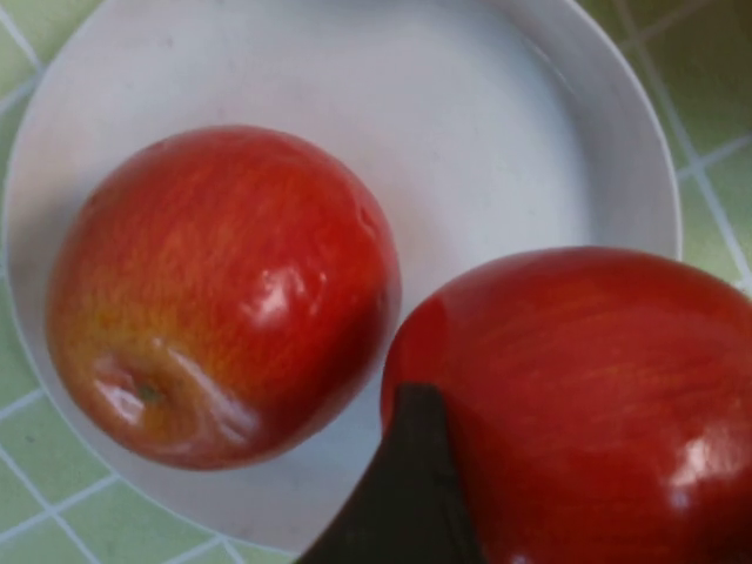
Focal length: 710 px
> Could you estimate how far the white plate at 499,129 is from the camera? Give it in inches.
Roughly 7.9 inches from the viewpoint.
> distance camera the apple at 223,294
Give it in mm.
It's 143 millimeters away.
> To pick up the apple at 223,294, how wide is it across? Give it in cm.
Somewhere near 7.4 centimeters.
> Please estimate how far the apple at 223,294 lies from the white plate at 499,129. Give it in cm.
9.9 centimeters or so.
